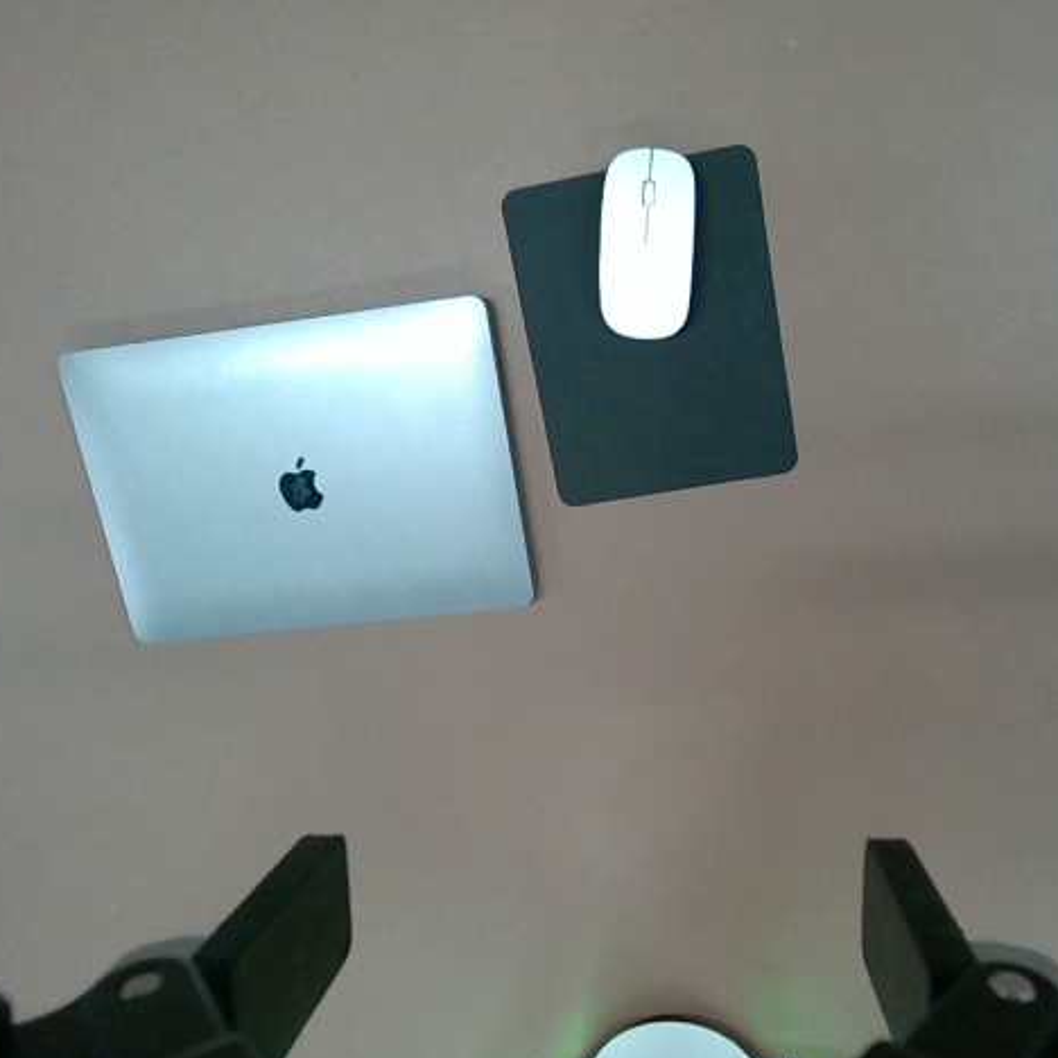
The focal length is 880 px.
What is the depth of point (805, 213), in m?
0.551
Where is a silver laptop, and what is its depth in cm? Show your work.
Position in the image: (304, 473)
Opposite edges: (275, 326), (317, 624)
Apparent size = √((317 − 275)² + (624 − 326)²) = 301 px
True size ≈ 20.9 cm
Depth = focal length × true size ÷ apparent size = 880 × 20.9 ÷ 301 = 61.1 cm
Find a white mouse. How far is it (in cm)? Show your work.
Position in the image: (645, 243)
Opposite edges: (643, 338), (650, 148)
Apparent size = √((650 − 643)² + (338 − 148)²) = 190 px
True size ≈ 11.3 cm
Depth = focal length × true size ÷ apparent size = 880 × 11.3 ÷ 190 = 52.3 cm
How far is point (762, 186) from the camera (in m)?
0.549
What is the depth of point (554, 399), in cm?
59.0
